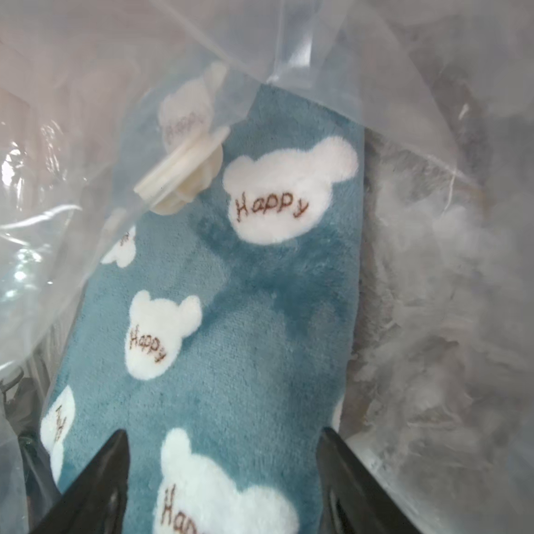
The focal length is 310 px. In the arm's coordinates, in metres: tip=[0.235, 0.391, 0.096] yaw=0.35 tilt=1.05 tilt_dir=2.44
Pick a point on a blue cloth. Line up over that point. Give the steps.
Blue cloth: at (251, 387)
Spot straight below the gripper: (301, 438)
Gap right in the image ≈ -0.024 m
Gap up in the image ≈ 0.019 m
Image right, in the arm's axes = (cos(yaw), sin(yaw)) = (cos(0.35), sin(0.35)) = (0.939, 0.343)
Image up, in the arm's axes = (-sin(yaw), cos(yaw)) = (-0.343, 0.939)
Move = gap right × image right + gap up × image up = -0.024 × (0.939, 0.343) + 0.019 × (-0.343, 0.939) = (-0.029, 0.010) m
New position = tip + move = (0.235, 0.391) + (-0.029, 0.010) = (0.206, 0.401) m
Length of the move = √((-0.029)² + 0.010²) = 0.031 m
Lined up already (within 0.02 m)? 0.031 ≥ 0.02, so no
